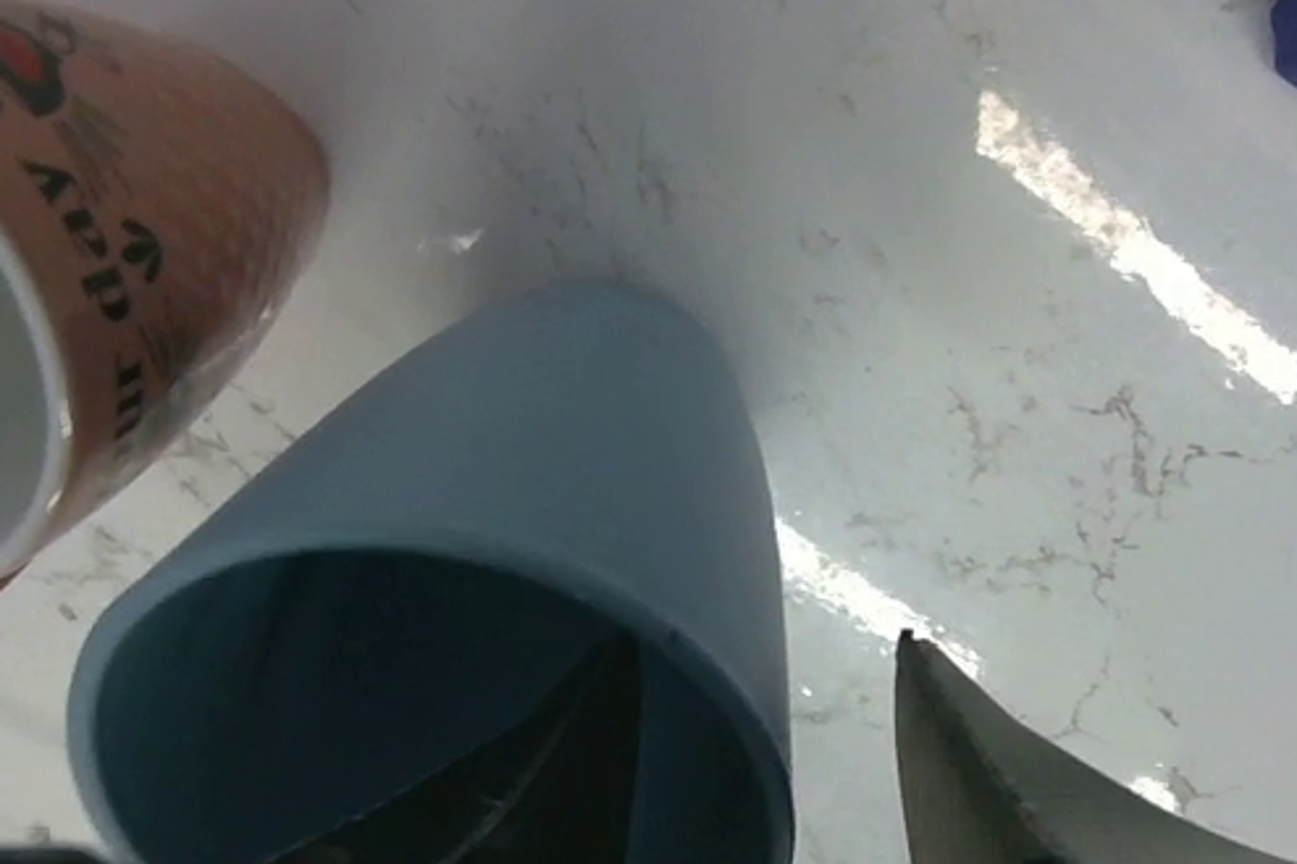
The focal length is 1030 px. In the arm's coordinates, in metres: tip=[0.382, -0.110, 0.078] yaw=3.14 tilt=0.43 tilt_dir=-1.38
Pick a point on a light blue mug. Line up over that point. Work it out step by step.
Light blue mug: at (542, 487)
Where the gripper would land: (766, 660)
Error right in the image ≈ -0.020 m
Error up in the image ≈ 0.039 m
Image right, in the arm's axes = (cos(yaw), sin(yaw)) = (cos(3.14), sin(3.14)) = (-1.000, 0.002)
Image up, in the arm's axes = (-sin(yaw), cos(yaw)) = (-0.002, -1.000)
Move = error right × image right + error up × image up = -0.020 × (-1.000, 0.002) + 0.039 × (-0.002, -1.000) = (0.020, -0.039) m
Goal = tip + move = (0.382, -0.110) + (0.020, -0.039) = (0.402, -0.149) m
Distance to move = √(0.020² + (-0.039)²) = 0.044 m
Lined up to begin with (within 0.02 m)? 0.044 ≥ 0.02, so no
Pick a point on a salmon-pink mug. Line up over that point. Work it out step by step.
Salmon-pink mug: at (135, 193)
Where the gripper would land: (766, 660)
Error right in the image ≈ -0.074 m
Error up in the image ≈ 0.066 m
Image right, in the arm's axes = (cos(yaw), sin(yaw)) = (cos(3.14), sin(3.14)) = (-1.000, 0.002)
Image up, in the arm's axes = (-sin(yaw), cos(yaw)) = (-0.002, -1.000)
Move = error right × image right + error up × image up = -0.074 × (-1.000, 0.002) + 0.066 × (-0.002, -1.000) = (0.074, -0.066) m
Goal = tip + move = (0.382, -0.110) + (0.074, -0.066) = (0.456, -0.176) m
Distance to move = √(0.074² + (-0.066)²) = 0.099 m
Lined up to begin with (within 0.02 m)? 0.099 ≥ 0.02, so no
